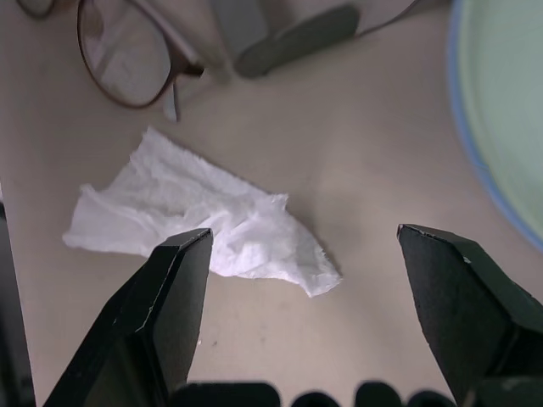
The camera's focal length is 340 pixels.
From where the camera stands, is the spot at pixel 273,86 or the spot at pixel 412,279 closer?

The spot at pixel 412,279

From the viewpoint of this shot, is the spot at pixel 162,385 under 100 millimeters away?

Yes

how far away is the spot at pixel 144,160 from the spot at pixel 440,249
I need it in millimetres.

166 millimeters

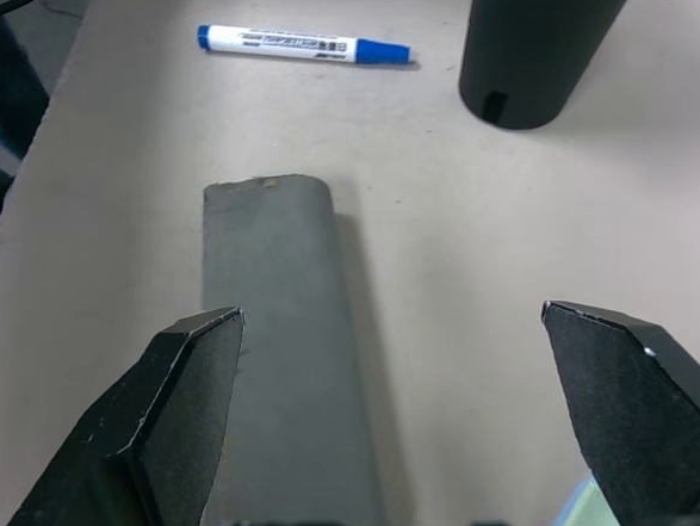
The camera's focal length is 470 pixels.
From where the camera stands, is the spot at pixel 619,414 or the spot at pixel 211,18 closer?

The spot at pixel 619,414

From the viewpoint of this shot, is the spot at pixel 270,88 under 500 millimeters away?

Yes

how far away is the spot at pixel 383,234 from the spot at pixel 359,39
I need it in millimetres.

102 millimeters

